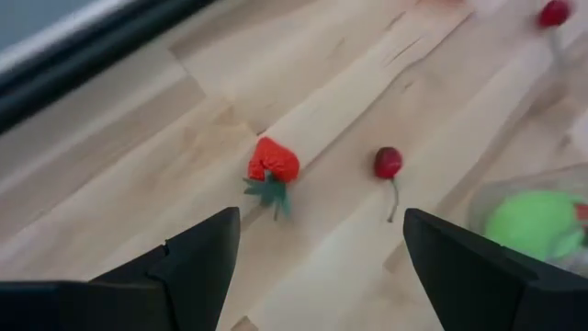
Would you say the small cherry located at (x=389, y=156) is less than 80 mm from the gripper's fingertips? nope
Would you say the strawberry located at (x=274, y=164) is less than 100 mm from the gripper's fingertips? yep
